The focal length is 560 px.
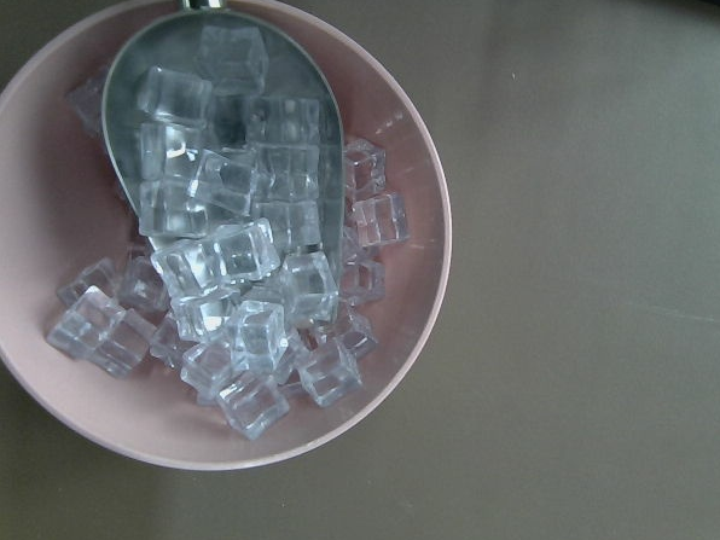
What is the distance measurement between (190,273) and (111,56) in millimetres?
100

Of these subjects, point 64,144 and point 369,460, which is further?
point 369,460

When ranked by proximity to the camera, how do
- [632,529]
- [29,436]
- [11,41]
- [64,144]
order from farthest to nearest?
[632,529], [29,436], [11,41], [64,144]

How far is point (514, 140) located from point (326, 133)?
5.88 inches

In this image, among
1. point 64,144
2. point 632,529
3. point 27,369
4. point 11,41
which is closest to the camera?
point 27,369

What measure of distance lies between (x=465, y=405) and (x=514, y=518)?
85 mm

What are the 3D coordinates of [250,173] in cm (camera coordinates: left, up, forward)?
(4.6, 4.1, 23.6)

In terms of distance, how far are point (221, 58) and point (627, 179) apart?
0.260 meters

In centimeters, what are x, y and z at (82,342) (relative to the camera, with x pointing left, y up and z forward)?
(12.9, -3.4, 26.2)

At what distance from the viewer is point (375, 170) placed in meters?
0.287

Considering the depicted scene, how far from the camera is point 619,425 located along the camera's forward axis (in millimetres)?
369

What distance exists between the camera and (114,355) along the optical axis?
0.882 ft

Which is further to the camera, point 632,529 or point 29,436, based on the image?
point 632,529

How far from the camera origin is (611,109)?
0.348 metres

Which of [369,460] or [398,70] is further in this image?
[369,460]

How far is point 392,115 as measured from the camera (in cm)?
25.2

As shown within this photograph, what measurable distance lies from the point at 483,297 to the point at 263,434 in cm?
16.3

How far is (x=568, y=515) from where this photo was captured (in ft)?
1.218

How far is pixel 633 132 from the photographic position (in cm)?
35.0

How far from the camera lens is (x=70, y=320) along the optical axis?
259 millimetres

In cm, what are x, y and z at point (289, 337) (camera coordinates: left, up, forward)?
(3.3, -3.2, 26.3)

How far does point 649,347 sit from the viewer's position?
36.6cm

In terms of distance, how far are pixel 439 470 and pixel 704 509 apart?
19.2cm
